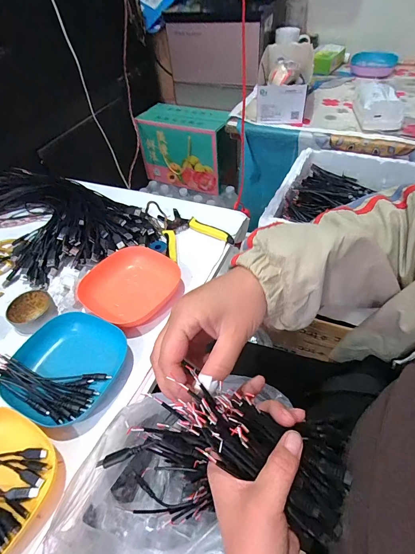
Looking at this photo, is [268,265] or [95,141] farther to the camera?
[95,141]

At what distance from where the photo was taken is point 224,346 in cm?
24.9

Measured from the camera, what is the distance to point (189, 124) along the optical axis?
39.43 inches

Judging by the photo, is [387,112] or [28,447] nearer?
[28,447]

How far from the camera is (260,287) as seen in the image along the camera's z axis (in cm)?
26.4

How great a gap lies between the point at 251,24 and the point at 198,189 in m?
0.500

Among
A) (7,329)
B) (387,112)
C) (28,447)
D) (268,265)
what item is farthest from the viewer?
(387,112)

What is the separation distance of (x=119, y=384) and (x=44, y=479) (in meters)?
0.118

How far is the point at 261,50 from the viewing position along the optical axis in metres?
0.916

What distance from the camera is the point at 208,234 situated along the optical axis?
0.564 meters

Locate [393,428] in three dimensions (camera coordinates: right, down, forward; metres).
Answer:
(0.145, 0.118, 0.242)

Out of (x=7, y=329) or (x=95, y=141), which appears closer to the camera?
(x=7, y=329)

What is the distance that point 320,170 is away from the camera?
2.491 ft

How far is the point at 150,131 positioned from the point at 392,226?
941 millimetres

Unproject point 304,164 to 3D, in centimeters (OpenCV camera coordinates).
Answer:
(23.4, -27.4, 75.4)

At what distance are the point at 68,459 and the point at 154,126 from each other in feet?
3.238

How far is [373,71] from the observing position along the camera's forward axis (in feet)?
3.169

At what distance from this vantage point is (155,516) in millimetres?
305

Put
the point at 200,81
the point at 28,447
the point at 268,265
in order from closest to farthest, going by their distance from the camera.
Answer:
1. the point at 268,265
2. the point at 28,447
3. the point at 200,81

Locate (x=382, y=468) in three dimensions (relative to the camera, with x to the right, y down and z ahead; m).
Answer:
(0.130, 0.142, 0.231)

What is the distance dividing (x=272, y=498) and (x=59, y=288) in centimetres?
40.2

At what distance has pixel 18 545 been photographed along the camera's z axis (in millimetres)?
288

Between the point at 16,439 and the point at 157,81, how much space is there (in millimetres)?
1135
